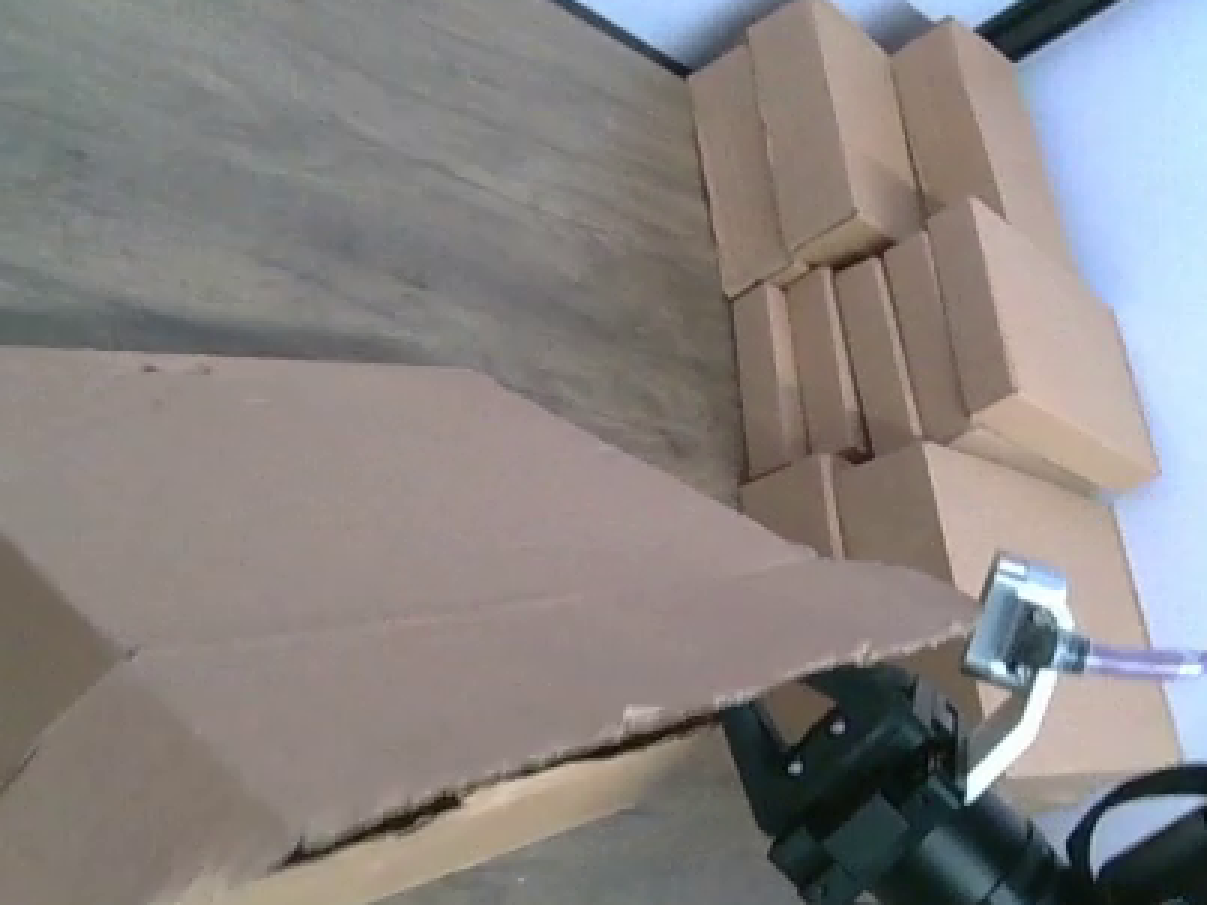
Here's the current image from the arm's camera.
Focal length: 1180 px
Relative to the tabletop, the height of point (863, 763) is 18.1 cm.
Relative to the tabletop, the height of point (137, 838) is 20.2 cm.
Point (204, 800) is 21.8 cm above the tabletop.
